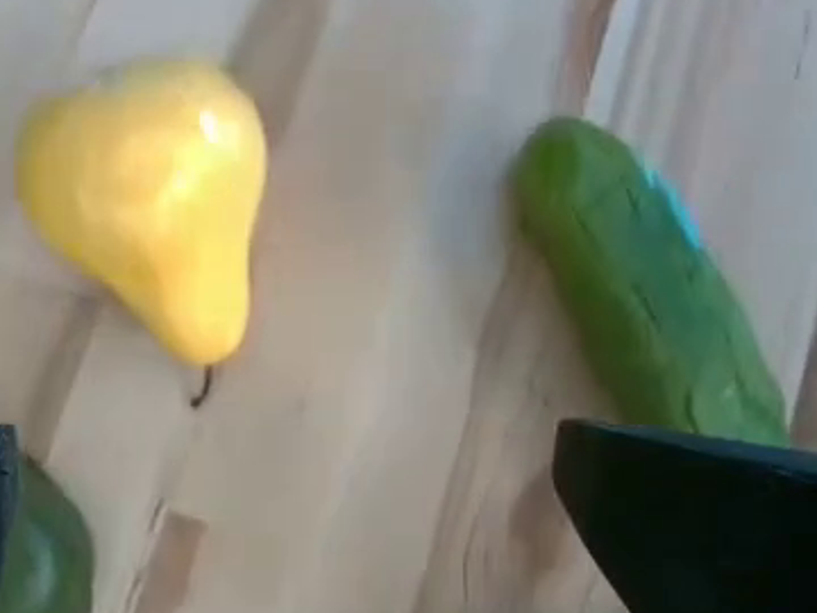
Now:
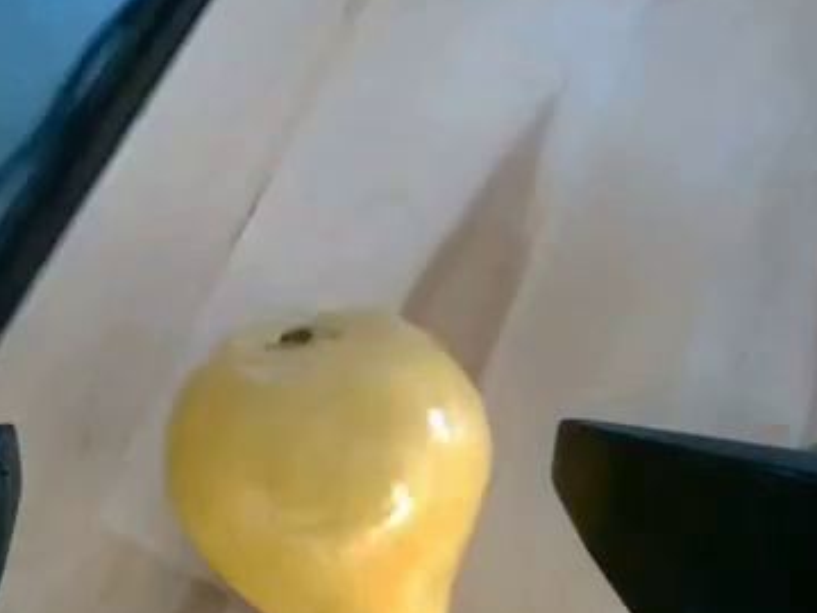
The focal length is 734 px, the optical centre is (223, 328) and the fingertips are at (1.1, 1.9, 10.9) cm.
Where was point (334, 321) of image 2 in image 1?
[139, 67]
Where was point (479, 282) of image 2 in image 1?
[288, 46]
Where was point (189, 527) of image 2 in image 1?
[46, 232]
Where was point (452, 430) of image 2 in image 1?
[227, 128]
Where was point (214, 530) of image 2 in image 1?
[64, 229]
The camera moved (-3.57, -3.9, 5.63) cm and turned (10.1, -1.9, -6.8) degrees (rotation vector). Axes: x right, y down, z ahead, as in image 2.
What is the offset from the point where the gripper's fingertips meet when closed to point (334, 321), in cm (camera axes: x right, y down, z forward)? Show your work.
Same point in image 1: (139, 67)
Lens distortion: small
Without the rotation = (139, 67) rotated by (-10.1, 1.9, 6.8) degrees = (189, 200)
Shift in x = 189 - 334 = -145 px
Pixels from centre = 189 - 223 = -34 px
Depth = (focal length × move right - pixels from centre × move ahead) / shift = (734 × (-3.57) - (-34) × 5.63) / (-145) = (-2620.38 - (-191.42)) / (-145) = -2428.96 / (-145) = 16.8 cm
Right of the camera = (x - centre x) × depth / focal length = (334 - 223) × 16.8 / 734 = 2.5 cm
Down from the camera = (y - centre y) × depth / focal length = (321 - 328) × 16.8 / 734 = -0.2 cm
Offset = (right, down, depth) - fingertips = (2.5, -0.2, 16.8) - (1.1, 1.9, 10.9) = (1.4, -2.1, 5.9) cm
If I closed now, would that point be between the fingertips? no
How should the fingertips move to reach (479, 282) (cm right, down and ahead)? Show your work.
Same point in image 1: (288, 46)
Lens distortion: small
Without the rotation = (288, 46) rotated by (-10.1, 1.9, 6.8) degrees = (333, 196)
Shift in x = 333 - 479 = -146 px
Pixels from centre = 333 - 223 = 110 px
Depth = (focal length × move right - pixels from centre × move ahead) / shift = (734 × (-3.57) - 110 × 5.63) / (-146) = (-2620.38 - 619.3) / (-146) = -3239.68 / (-146) = 22.2 cm
Right of the camera = (x - centre x) × depth / focal length = (479 - 223) × 22.2 / 734 = 7.7 cm
Down from the camera = (y - centre y) × depth / focal length = (282 - 328) × 22.2 / 734 = -1.4 cm
Offset = (right, down, depth) - fingertips = (7.7, -1.4, 22.2) - (1.1, 1.9, 10.9) = (6.6, -3.3, 11.3) cm
If I closed now, would that point be between the fingertips? no
